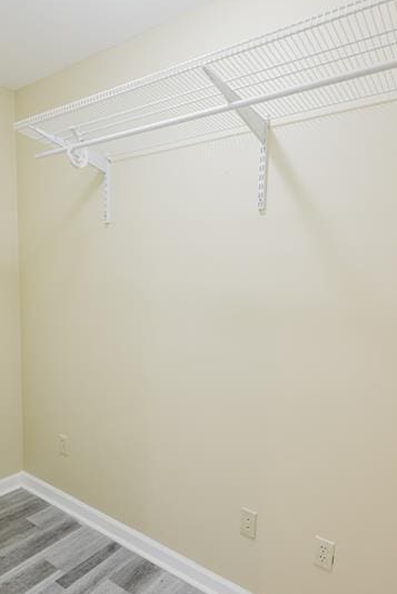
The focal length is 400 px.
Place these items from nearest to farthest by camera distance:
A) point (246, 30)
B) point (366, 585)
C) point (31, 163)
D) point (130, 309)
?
point (366, 585)
point (246, 30)
point (130, 309)
point (31, 163)

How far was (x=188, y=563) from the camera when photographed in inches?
68.8

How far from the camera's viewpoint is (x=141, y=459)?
194 centimetres

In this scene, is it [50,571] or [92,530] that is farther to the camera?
[92,530]

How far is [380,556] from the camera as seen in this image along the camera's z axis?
1315 mm

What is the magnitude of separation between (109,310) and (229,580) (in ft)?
4.59

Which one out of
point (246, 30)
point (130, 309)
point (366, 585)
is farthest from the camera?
point (130, 309)

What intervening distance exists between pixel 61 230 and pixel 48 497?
1671 millimetres

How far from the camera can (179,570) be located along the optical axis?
5.80 ft

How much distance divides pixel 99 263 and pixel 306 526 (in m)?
1.56

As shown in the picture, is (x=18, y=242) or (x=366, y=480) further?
(x=18, y=242)

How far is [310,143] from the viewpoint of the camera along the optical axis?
1501 mm

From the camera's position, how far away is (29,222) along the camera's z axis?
248 centimetres

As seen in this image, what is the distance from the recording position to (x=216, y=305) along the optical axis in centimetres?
170

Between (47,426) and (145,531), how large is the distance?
925 millimetres

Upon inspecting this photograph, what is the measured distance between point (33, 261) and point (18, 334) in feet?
1.66

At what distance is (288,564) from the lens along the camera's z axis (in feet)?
4.91

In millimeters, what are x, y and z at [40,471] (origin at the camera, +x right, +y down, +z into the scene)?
(-1040, 1149, 2437)

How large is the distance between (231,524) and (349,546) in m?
0.49

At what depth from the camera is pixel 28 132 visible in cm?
183

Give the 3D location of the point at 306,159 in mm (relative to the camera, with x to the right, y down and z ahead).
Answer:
(380, -481, 1508)

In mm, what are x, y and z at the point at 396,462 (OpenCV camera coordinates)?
(662, 559, 1308)

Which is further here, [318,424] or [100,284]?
[100,284]
